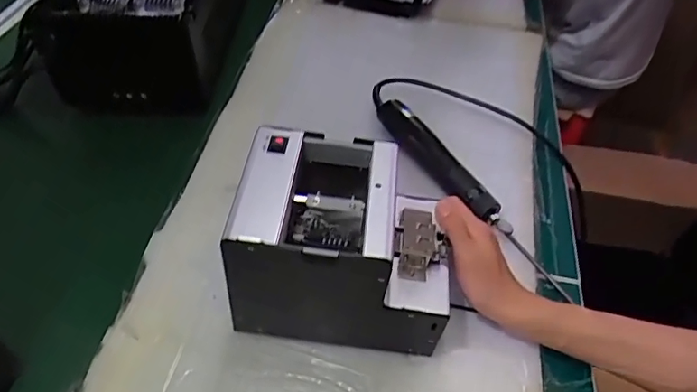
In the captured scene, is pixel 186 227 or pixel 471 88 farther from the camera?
pixel 471 88

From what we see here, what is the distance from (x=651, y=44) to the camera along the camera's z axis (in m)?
1.059

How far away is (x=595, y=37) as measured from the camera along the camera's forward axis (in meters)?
1.006

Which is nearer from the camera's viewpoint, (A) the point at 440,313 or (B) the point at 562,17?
(A) the point at 440,313

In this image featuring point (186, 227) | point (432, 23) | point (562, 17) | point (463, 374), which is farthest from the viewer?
point (562, 17)

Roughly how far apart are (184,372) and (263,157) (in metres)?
0.201

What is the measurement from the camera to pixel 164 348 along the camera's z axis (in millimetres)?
466

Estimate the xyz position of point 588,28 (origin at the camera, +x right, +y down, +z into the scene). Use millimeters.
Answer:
(459, -321, 996)

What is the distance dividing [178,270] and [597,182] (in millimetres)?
975

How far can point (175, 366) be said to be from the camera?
1.496 ft

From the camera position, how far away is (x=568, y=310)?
454 millimetres

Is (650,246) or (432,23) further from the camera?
(650,246)

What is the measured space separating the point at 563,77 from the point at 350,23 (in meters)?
0.493

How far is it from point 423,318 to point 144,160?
0.520 meters

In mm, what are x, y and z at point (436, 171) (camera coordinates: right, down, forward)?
(103, -29, 611)

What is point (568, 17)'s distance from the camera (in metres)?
1.013

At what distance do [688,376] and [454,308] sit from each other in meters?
0.193

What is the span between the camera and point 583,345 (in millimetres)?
445

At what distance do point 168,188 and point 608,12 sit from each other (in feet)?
2.772

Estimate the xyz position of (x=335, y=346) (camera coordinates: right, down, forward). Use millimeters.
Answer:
(-12, 136, 470)

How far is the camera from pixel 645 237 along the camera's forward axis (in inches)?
44.05

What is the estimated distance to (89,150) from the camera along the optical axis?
75.6 centimetres

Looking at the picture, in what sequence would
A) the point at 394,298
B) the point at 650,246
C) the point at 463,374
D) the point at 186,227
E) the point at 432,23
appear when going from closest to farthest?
1. the point at 394,298
2. the point at 463,374
3. the point at 186,227
4. the point at 432,23
5. the point at 650,246
